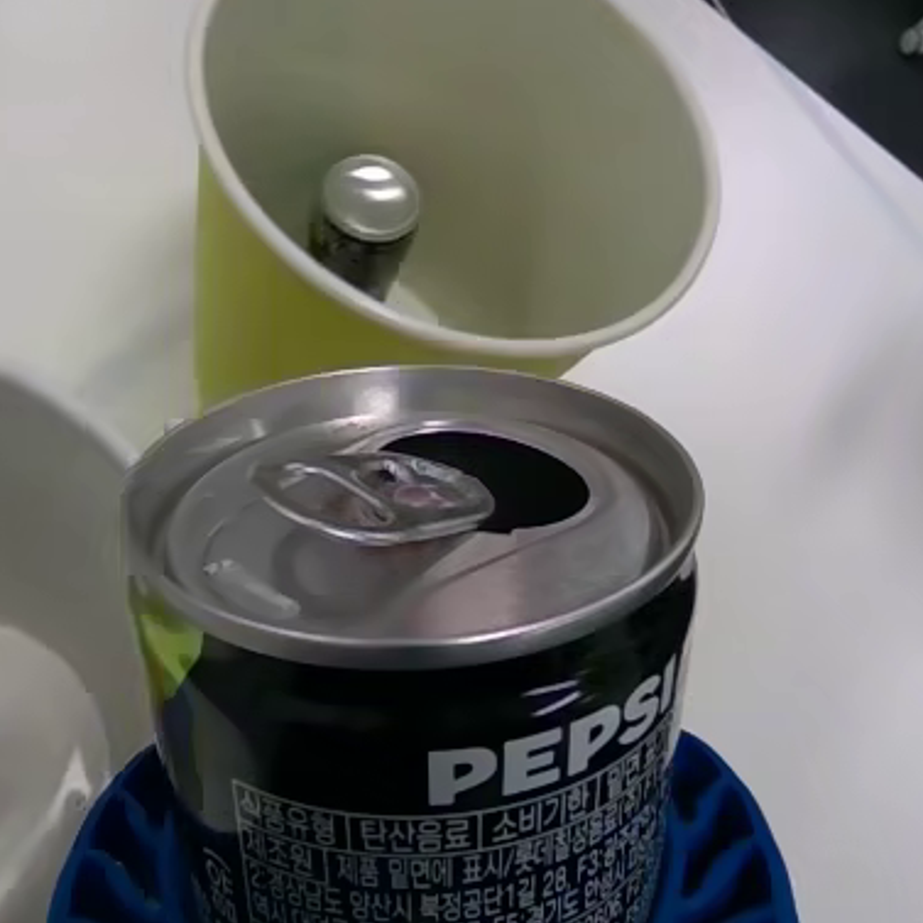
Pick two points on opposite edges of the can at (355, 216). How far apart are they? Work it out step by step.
True size ≈ 4.6 cm
Edges: (320, 201), (409, 240)
Apparent size = √((409 - 320)² + (240 - 201)²) = 97 px
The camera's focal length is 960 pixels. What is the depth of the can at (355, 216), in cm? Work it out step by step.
Depth = focal length · true size / apparent size = 960 · 4.6 / 97 = 45.5 cm
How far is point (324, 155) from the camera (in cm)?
49.2
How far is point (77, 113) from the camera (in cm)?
56.2
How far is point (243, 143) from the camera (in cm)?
43.9
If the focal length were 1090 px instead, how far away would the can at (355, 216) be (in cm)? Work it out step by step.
Depth = focal length · true size / apparent size = 1090 · 4.6 / 97 = 51.7 cm
